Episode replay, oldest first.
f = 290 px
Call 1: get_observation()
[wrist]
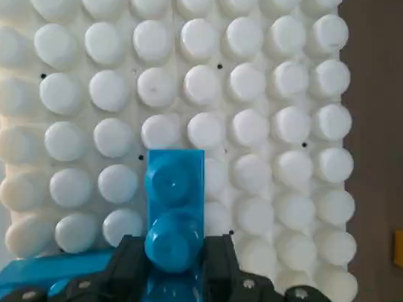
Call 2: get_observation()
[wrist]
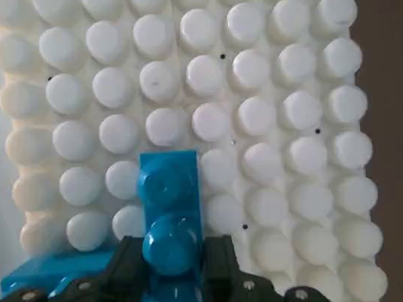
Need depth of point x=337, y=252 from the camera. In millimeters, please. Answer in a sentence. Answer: From the lens, point x=337, y=252 is about 202 mm away.
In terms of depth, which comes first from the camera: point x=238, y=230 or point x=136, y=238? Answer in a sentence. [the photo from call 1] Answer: Between point x=238, y=230 and point x=136, y=238, the lens is nearest to point x=136, y=238.
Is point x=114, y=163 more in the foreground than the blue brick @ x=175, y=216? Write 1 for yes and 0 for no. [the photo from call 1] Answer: 0
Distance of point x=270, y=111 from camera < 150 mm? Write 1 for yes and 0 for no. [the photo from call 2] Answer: 0
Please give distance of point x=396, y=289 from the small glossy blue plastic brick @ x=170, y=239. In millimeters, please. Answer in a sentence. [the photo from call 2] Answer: The direct distance between point x=396, y=289 and the small glossy blue plastic brick @ x=170, y=239 works out to 226 mm.
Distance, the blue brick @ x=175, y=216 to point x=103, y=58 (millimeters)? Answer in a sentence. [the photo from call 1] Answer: Measured point to point, the blue brick @ x=175, y=216 and point x=103, y=58 are 122 mm apart.
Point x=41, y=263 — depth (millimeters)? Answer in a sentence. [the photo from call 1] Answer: Point x=41, y=263 is at a depth of 177 mm.
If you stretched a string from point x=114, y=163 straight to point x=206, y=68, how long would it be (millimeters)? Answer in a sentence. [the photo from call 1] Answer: From point x=114, y=163 to point x=206, y=68 it is 91 mm.
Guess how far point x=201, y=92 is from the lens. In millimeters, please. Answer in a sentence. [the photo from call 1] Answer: Point x=201, y=92 is at a depth of 199 mm.
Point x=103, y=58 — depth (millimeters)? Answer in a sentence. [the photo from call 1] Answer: Looking through the camera, point x=103, y=58 is about 191 mm away.
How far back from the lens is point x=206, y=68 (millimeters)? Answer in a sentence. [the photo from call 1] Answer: The camera sees point x=206, y=68 at a depth of 198 mm.
